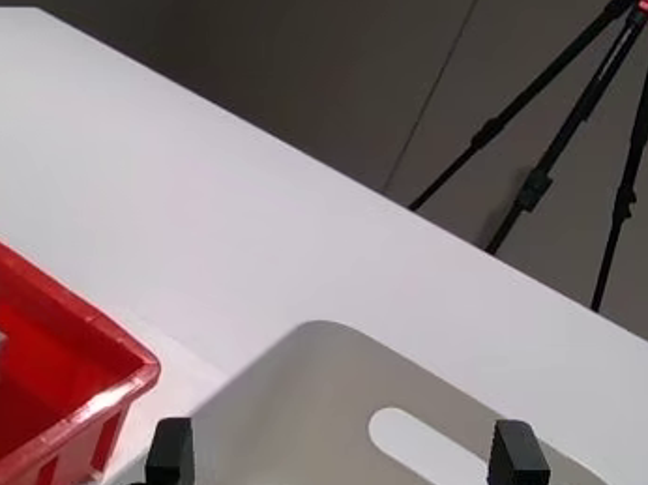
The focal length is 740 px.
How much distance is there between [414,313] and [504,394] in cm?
11.9

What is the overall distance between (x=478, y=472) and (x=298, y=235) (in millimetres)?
325

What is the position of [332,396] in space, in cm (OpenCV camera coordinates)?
(0.5, 9.2, 44.0)

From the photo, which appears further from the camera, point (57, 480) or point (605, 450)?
point (605, 450)

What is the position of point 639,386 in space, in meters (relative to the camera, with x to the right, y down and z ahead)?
(0.319, 0.146, 0.750)

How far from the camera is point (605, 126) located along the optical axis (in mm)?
1607

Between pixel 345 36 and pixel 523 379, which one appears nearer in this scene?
pixel 523 379

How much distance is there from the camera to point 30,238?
61.7cm

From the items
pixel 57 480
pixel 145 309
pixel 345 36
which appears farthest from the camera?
pixel 345 36

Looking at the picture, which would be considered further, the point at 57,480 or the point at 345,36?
the point at 345,36

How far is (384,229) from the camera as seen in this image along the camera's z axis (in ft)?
2.85

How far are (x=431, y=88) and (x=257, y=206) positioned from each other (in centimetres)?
98.6

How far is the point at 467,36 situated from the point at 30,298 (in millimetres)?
1367

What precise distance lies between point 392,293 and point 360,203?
162 mm

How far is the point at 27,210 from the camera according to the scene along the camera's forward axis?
64.7 cm

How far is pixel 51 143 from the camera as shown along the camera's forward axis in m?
0.75

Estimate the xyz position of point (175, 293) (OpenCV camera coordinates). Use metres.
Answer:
(-0.129, 0.044, 0.636)

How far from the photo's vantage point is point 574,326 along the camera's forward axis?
803 millimetres

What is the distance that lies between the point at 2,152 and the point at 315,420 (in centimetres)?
45.0

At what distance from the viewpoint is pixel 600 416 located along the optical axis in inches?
27.63

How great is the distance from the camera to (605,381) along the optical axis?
2.437 feet

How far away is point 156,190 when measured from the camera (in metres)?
0.76

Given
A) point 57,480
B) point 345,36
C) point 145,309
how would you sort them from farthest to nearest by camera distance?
point 345,36 > point 145,309 > point 57,480
